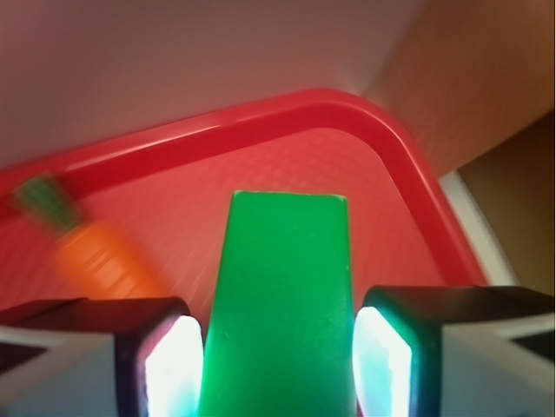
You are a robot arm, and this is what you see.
Find the carrot. Give the pixel, then the depth in inches.
(100, 253), 5 inches
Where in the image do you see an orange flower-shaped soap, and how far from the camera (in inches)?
No orange flower-shaped soap in view.
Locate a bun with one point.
Bun not found.
Say the depth of the point at (83, 27). Measure in inches. A rough figure will do.
3 inches.
